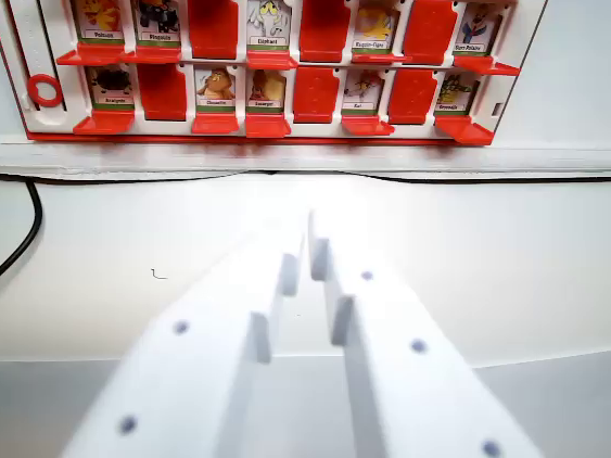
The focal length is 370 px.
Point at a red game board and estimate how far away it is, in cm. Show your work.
Pixel: (276, 136)
Endpoints: (0, 41), (530, 41)
Apparent span = 530 - 0 = 530 px
Actual span ≈ 31.8 cm
Distance = focal length · actual span / apparent span = 370 · 31.8 / 530 = 22.2 cm
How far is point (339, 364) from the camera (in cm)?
23.0
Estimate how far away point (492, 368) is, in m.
0.23
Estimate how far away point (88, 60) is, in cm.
20.4
